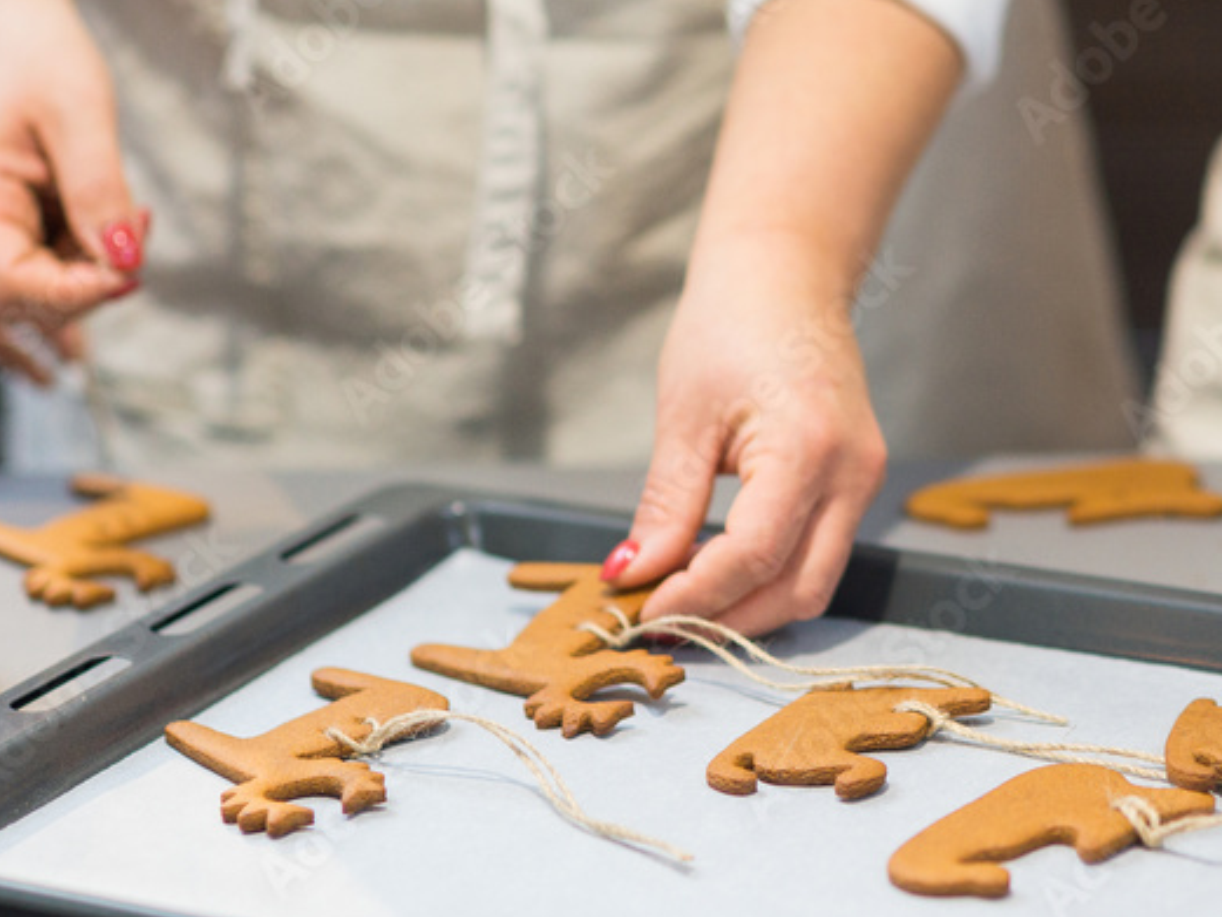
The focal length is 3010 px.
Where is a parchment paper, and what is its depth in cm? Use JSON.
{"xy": [754, 857], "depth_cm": 81.7}
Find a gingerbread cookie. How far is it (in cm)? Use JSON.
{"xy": [1073, 493], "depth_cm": 106.4}
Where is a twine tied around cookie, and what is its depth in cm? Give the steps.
Position in the image: (761, 655)
Endpoints: (582, 627), (1061, 716)
Size in the image = sqrt((1061 - 582)^2 + (716 - 627)^2) = 487 px
True size ≈ 14.9 cm
Depth = focal length * true size / size in the image = 3010 * 14.9 / 487 = 92.1 cm
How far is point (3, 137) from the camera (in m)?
1.024
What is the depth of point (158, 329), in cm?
121.3
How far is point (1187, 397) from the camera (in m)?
1.216
